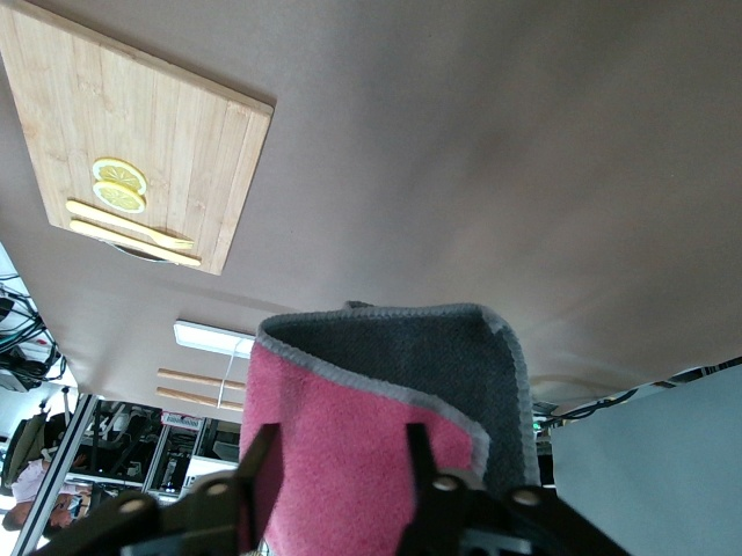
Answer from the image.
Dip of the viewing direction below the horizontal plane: 33 deg
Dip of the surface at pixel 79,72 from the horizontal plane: 2 deg
